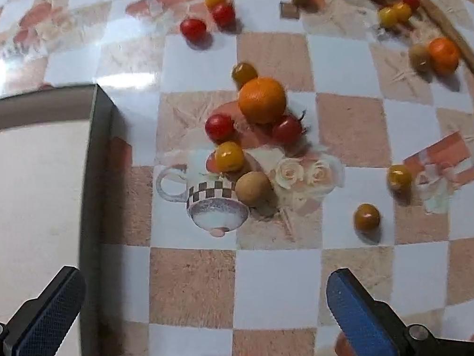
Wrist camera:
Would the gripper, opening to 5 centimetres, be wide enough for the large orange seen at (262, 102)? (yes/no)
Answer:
Yes
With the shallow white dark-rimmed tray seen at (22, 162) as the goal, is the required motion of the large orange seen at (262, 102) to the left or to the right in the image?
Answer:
Left
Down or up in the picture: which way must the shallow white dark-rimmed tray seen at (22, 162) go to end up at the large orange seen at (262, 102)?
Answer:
Up
